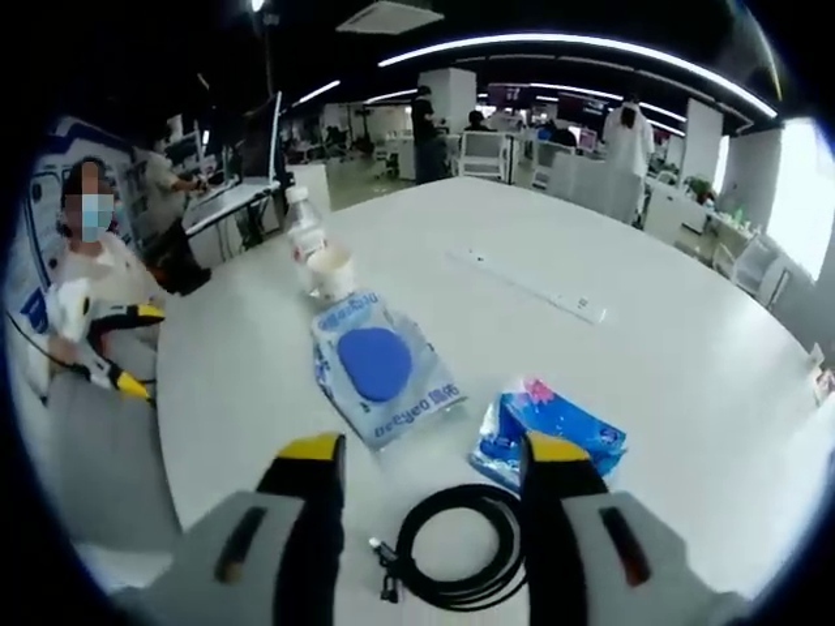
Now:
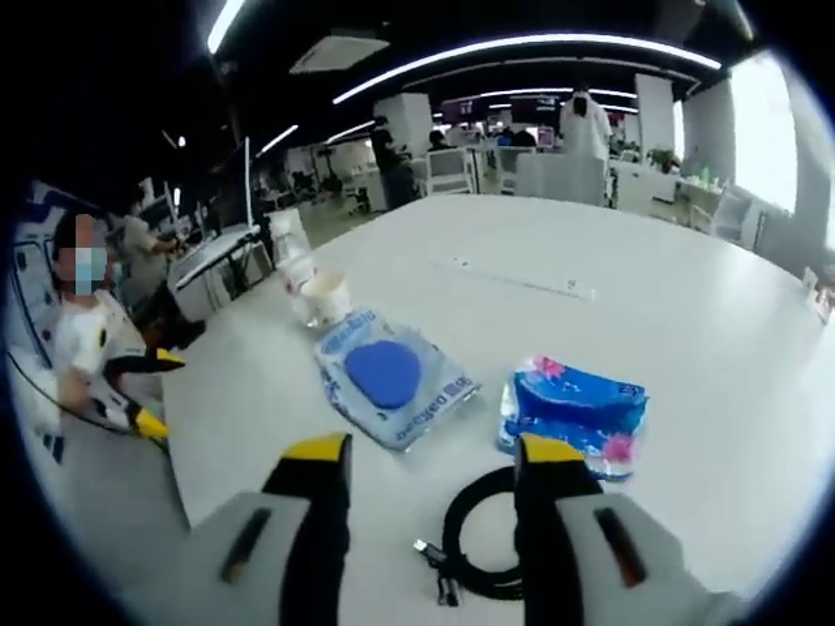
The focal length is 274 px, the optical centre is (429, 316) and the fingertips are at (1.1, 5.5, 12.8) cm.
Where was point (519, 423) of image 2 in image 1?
[496, 443]
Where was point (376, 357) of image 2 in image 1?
[370, 344]
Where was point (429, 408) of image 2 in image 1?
[411, 411]
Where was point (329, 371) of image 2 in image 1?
[322, 349]
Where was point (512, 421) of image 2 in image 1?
[488, 441]
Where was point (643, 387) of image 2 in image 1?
[625, 434]
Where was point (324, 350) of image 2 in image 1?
[321, 325]
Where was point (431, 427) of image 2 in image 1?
[409, 431]
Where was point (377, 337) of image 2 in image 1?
[375, 322]
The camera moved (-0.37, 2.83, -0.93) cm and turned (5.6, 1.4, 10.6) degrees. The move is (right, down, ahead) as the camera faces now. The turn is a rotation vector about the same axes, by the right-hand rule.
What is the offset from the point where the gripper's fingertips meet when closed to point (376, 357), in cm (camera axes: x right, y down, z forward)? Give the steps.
In image 1: (370, 344)
Lens distortion: small
With the camera's turn undone = (370, 344) rotated by (-5.6, -1.4, -10.6) degrees = (371, 383)
Disparity in y = 383 - 357 = 26 px
Pixels from centre = 383 - 316 = 67 px
Depth = (focal length * move down - pixels from centre * move ahead) / disparity = (274 * 2.83 - 67 * (-0.93)) / 26 = (775.42 - (-62.31)) / 26 = 837.73 / 26 = 32.2 cm
Right of the camera: about -6.4 cm
Down from the camera: about 4.9 cm
Offset = (right, down, depth) - fingertips = (-6.4, 4.9, 32.2) - (1.1, 5.5, 12.8) = (-7.5, -0.6, 19.4) cm
Between the fingers? no
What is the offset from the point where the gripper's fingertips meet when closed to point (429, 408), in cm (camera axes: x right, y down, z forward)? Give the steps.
In image 1: (411, 411)
Lens distortion: small
With the camera's turn undone = (411, 411) rotated by (-5.6, -1.4, -10.6) degrees = (425, 445)
Disparity in y = 445 - 408 = 37 px
Pixels from centre = 445 - 316 = 129 px
Depth = (focal length * move down - pixels from centre * move ahead) / disparity = (274 * 2.83 - 129 * (-0.93)) / 37 = (775.42 - (-119.97)) / 37 = 895.39 / 37 = 24.2 cm
Right of the camera: about 0.0 cm
Down from the camera: about 8.5 cm
Offset = (right, down, depth) - fingertips = (0.0, 8.5, 24.2) - (1.1, 5.5, 12.8) = (-1.1, 3.0, 11.4) cm
Between the fingers? no
